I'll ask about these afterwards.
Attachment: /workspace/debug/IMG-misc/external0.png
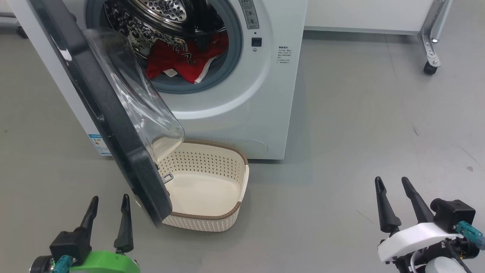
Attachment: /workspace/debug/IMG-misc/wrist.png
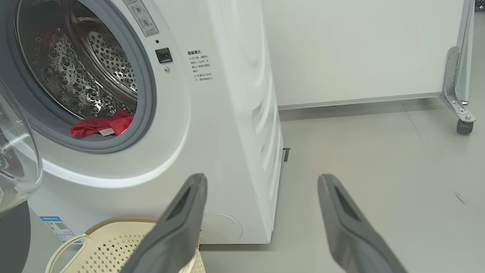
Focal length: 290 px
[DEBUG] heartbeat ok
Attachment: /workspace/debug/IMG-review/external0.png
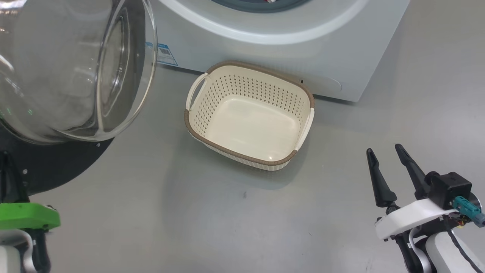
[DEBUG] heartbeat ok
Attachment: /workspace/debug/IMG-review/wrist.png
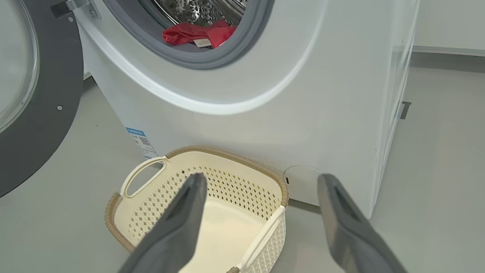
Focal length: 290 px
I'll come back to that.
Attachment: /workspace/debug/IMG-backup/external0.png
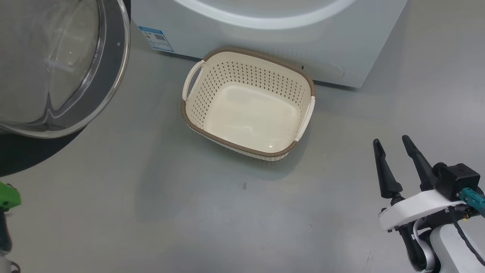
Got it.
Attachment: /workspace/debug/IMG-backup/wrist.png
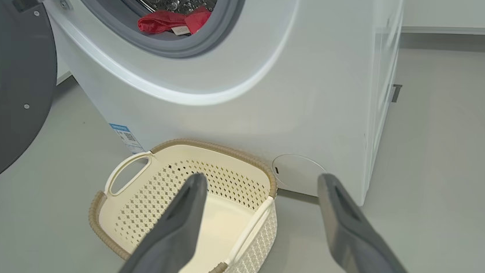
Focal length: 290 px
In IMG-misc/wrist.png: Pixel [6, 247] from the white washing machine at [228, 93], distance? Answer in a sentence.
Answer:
The distance separating pixel [6, 247] and the white washing machine at [228, 93] is roughly 393 millimeters.
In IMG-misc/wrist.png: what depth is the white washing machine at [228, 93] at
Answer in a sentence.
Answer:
The distance between the lens and the white washing machine at [228, 93] is 457 millimeters.
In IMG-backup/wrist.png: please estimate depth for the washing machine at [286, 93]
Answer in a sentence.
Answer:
From where the picture was taken, the washing machine at [286, 93] is about 405 millimeters away.
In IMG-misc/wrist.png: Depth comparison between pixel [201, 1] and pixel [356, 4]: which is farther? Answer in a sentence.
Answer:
Of the pair pixel [201, 1] and pixel [356, 4], the one farther out is pixel [356, 4].
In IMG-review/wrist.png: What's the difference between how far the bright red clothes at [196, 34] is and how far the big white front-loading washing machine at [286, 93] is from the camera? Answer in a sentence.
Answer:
The bright red clothes at [196, 34] are farther from the camera than the big white front-loading washing machine at [286, 93] by 107 millimeters.
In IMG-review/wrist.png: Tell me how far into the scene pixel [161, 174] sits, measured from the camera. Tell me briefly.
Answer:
The distance between the lens and pixel [161, 174] is 564 millimeters.
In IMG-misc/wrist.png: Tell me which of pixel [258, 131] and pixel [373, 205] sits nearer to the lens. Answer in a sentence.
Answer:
Looking at pixel [258, 131] and pixel [373, 205], what sits nearer the lens is pixel [258, 131].
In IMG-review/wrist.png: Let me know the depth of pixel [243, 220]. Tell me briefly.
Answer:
In camera coordinates, pixel [243, 220] has a depth of 586 millimeters.
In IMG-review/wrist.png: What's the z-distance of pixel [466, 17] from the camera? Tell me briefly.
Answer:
Pixel [466, 17] appears at a camera distance of 760 millimeters.
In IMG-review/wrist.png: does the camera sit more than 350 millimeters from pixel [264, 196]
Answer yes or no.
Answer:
yes
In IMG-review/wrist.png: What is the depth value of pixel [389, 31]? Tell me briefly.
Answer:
Measured from the camera, pixel [389, 31] is 312 millimeters away.
